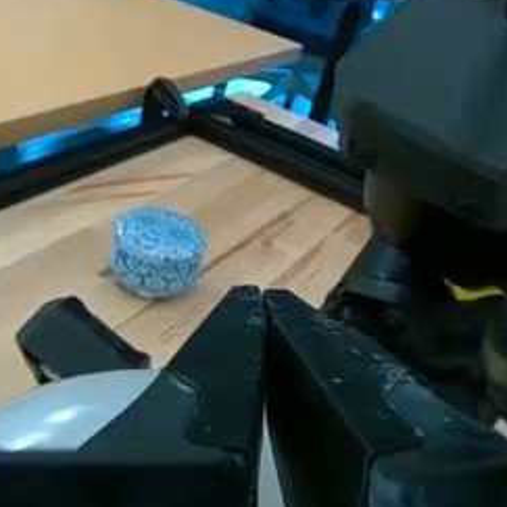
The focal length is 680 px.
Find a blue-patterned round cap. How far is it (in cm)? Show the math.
Pixel: (159, 253)
Edges: (109, 253), (205, 253)
Span in the image = 205 - 109 = 96 px
Real span ≈ 6.1 cm
Distance from the camera = focal length · real span / span in the image = 680 · 6.1 / 96 = 43.2 cm
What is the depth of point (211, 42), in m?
0.95
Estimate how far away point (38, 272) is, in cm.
43.7
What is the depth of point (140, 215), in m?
0.45
